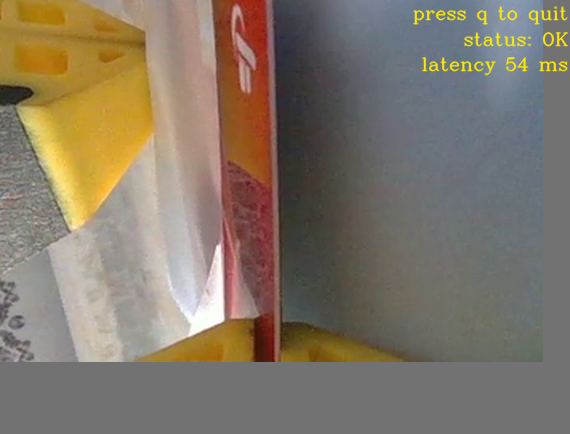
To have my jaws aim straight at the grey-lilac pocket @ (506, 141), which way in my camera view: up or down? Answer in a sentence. That's a move up.
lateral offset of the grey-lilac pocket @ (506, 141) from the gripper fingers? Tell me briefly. Probably 0.024 metres right.
